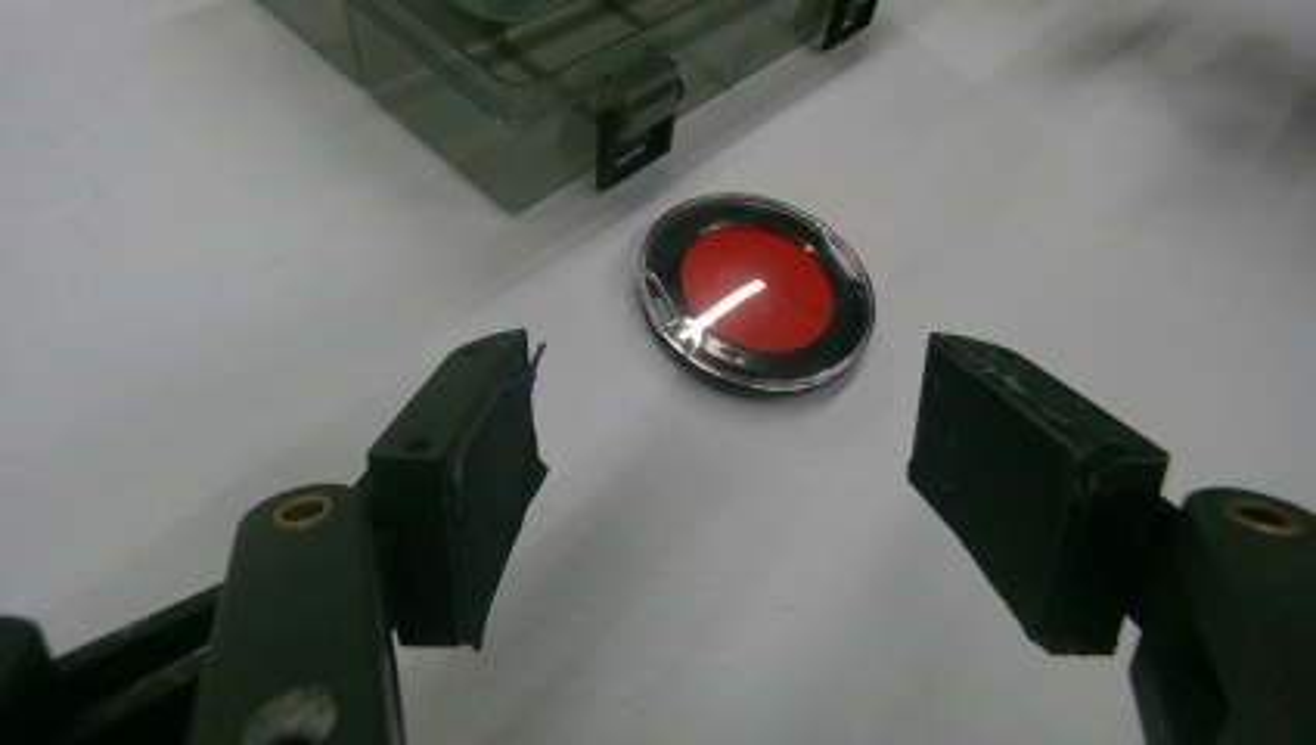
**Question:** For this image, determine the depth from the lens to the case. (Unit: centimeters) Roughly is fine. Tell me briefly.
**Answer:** Estimated at 15 centimeters.

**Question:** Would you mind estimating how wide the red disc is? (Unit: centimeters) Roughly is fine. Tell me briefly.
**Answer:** 4 centimeters, roughly.

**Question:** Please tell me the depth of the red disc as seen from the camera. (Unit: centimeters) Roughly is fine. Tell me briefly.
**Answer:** Estimated at 17 centimeters.

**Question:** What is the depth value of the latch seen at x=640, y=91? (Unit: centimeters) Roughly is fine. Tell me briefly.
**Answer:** Roughly 17 centimeters.

